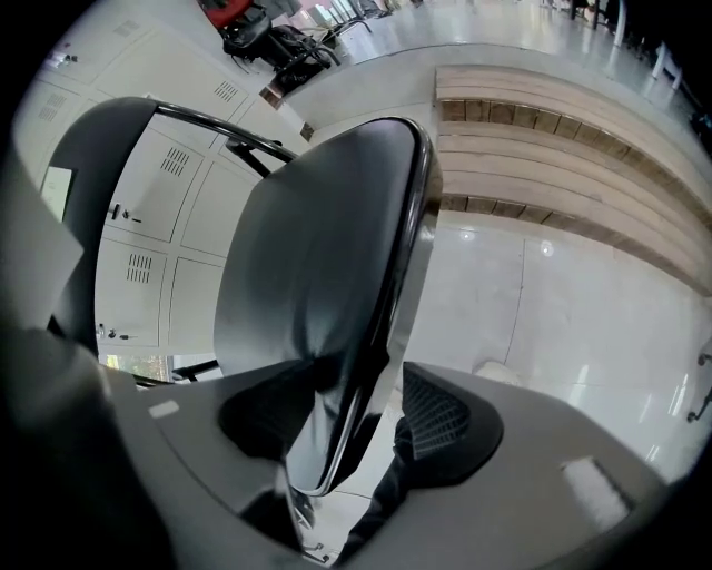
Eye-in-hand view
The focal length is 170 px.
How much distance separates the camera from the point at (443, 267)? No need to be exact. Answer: 51 cm
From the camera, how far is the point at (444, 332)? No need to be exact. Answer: 48 cm
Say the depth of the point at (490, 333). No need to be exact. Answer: 42 cm
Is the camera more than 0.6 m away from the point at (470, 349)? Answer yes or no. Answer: no
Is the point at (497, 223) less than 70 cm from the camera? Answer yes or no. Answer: yes
